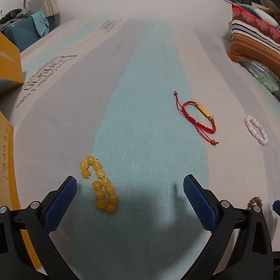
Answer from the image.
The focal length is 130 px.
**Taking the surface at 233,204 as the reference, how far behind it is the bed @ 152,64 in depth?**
6.7 inches.

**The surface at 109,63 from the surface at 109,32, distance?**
16.1 inches.

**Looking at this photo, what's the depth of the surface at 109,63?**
11.1 inches.

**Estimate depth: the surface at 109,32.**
19.2 inches.

